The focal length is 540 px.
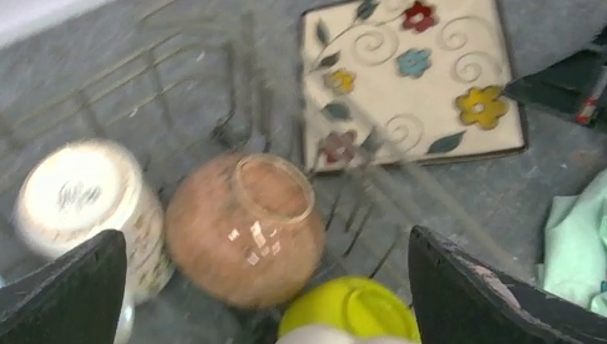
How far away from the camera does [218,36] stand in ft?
2.00

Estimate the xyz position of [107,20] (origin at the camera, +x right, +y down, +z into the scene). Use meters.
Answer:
(-0.225, -0.174, 0.604)

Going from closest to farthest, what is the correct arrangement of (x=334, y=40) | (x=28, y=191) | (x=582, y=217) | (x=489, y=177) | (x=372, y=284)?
(x=28, y=191), (x=372, y=284), (x=582, y=217), (x=489, y=177), (x=334, y=40)

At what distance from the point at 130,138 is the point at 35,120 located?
0.337ft

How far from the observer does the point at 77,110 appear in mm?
552

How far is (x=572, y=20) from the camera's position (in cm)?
66.7

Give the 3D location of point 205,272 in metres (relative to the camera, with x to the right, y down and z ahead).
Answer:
(-0.071, 0.071, 0.379)

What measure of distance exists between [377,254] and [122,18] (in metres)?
0.39

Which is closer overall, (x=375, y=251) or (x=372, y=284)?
(x=372, y=284)

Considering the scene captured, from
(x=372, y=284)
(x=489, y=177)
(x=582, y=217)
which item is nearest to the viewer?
(x=372, y=284)

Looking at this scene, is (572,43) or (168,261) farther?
(572,43)

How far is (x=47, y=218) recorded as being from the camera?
34.5cm

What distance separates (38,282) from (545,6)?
2.312 ft

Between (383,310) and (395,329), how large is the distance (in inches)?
0.61

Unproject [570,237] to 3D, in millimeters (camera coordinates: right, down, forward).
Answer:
(247, 61, 514)

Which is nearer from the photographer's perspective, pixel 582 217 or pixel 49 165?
pixel 49 165

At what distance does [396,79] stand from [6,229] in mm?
421

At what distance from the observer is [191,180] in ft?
1.33

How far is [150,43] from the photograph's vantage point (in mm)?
597

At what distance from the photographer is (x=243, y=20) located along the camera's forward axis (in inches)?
24.47

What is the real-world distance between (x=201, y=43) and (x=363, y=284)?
1.110 feet

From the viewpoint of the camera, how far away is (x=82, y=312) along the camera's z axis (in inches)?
4.35

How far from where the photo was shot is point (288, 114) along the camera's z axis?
576 mm
